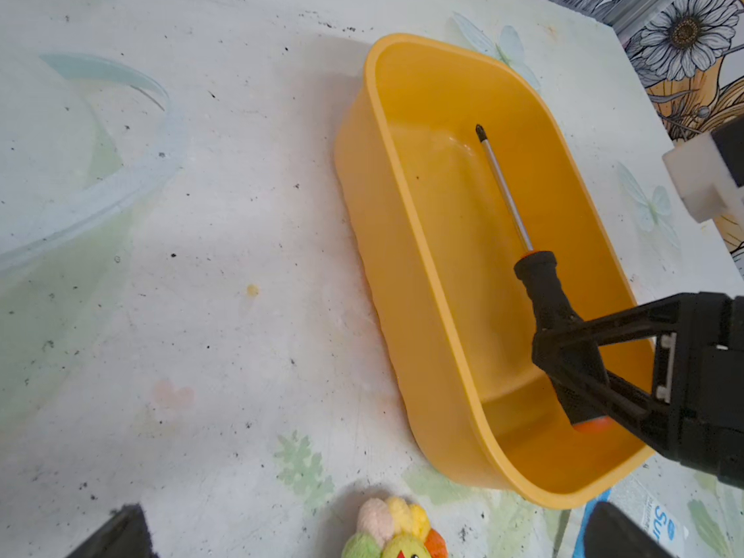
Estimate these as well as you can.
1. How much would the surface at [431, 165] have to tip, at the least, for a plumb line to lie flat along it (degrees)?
89°
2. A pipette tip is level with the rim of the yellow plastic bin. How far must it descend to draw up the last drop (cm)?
6.3 centimetres
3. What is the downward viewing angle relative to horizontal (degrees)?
51°
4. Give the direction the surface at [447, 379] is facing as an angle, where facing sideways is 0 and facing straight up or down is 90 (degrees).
7°
